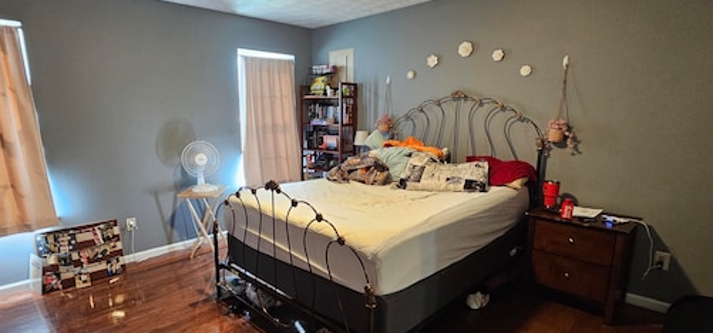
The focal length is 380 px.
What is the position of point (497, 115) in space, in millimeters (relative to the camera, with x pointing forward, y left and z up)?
(3482, -1199, 429)

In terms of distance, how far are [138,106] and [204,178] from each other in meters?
0.91

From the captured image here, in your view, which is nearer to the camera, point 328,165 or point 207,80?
point 207,80

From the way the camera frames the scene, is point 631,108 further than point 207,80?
No

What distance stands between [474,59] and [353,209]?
194 centimetres

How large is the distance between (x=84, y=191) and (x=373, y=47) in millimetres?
3155

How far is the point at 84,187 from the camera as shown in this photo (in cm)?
312

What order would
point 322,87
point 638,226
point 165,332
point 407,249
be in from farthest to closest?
point 322,87 → point 638,226 → point 165,332 → point 407,249

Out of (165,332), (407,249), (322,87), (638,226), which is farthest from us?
(322,87)

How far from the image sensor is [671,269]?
9.19ft

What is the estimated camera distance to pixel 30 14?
275cm

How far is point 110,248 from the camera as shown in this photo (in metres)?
3.18

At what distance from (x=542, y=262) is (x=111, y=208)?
361 centimetres

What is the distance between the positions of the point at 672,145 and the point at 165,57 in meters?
4.06

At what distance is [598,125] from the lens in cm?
300

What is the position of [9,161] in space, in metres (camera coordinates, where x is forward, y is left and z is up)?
(2.72, 2.67, 0.04)

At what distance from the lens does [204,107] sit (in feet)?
12.8

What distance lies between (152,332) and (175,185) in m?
1.75

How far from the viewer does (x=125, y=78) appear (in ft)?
10.9

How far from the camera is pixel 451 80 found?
12.2 feet

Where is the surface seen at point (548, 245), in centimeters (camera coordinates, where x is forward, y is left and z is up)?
(284, -134, -56)

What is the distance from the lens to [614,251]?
2579 millimetres

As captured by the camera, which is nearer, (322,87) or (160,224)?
(160,224)
